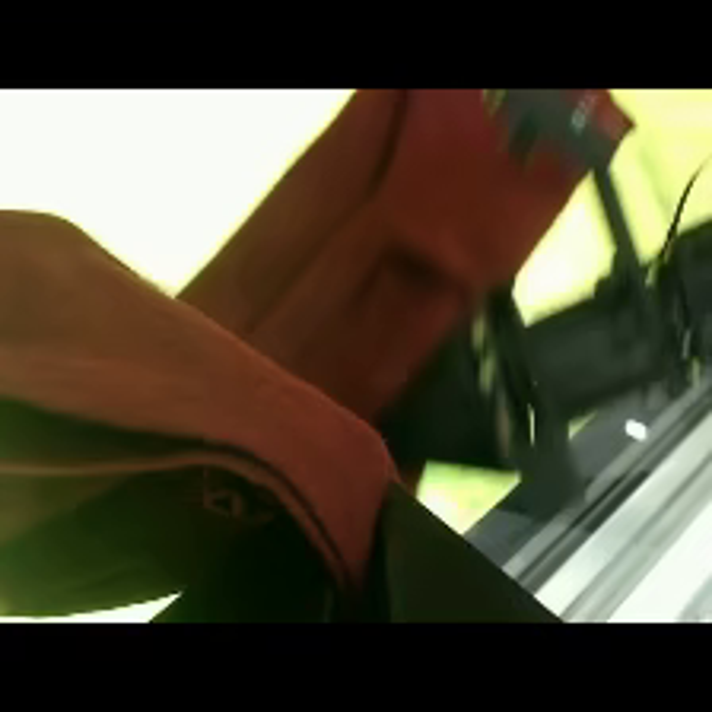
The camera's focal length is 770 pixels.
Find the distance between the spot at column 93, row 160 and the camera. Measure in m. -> 0.398 m
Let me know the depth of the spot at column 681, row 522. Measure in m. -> 0.559 m
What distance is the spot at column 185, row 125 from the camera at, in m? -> 0.423 m
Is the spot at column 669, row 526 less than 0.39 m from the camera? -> no
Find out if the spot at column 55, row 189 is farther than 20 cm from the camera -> yes
